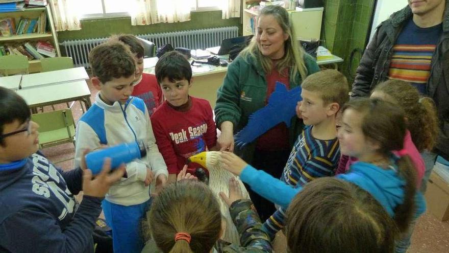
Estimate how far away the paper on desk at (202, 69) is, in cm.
344.5
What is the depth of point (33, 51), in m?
4.738
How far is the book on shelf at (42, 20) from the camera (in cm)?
472.3
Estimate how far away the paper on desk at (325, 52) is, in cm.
404.7
